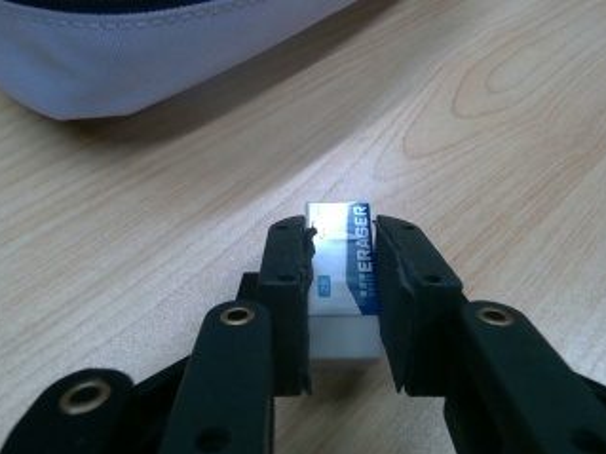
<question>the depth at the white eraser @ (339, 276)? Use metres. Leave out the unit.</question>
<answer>0.094</answer>
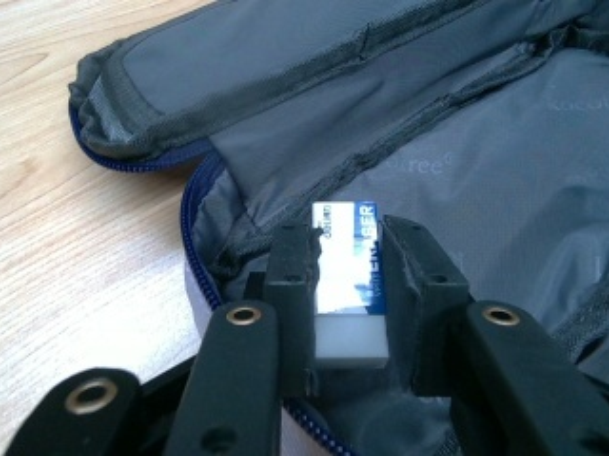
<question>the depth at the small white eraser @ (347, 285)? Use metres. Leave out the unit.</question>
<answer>0.098</answer>
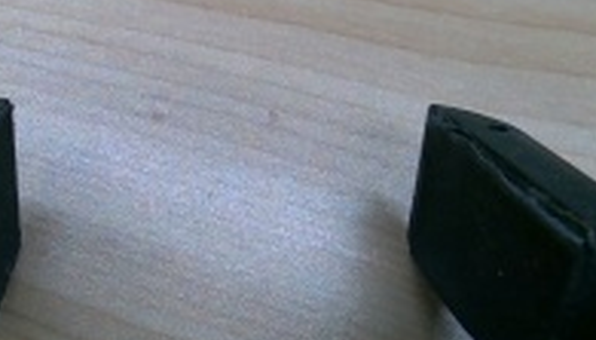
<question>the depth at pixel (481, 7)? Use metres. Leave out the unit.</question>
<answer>0.137</answer>
